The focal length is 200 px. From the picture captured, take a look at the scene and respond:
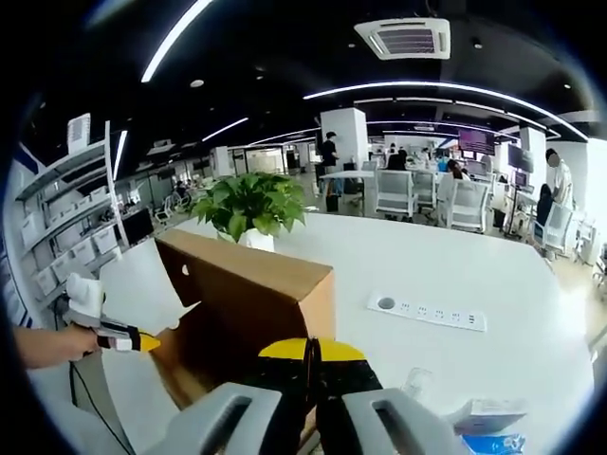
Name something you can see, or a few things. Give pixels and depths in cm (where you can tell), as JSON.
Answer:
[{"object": "power strip", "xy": [427, 315], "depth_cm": 36.8}, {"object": "lid", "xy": [249, 283]}]

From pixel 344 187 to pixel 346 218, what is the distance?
358.9 cm

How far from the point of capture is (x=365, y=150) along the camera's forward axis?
5178 mm

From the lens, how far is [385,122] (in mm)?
5309

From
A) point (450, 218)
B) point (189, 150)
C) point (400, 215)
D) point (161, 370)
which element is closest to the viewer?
point (161, 370)

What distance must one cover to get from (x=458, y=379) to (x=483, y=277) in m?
0.37

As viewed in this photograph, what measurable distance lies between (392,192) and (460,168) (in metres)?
0.95

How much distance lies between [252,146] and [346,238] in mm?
5820

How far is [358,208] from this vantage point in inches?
152.93

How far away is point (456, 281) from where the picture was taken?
0.45 metres

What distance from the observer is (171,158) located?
15.306 feet

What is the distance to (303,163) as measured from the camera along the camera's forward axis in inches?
224.84

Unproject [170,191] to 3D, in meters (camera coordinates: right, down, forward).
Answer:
(-4.361, -1.651, 4.841)

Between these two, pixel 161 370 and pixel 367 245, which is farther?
pixel 367 245

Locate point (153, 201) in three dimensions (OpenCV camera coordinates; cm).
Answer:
(-470.7, -131.3, 442.4)

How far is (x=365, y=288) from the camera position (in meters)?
0.49

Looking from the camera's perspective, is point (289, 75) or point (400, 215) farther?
point (289, 75)

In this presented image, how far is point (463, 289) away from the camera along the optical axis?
0.41 meters
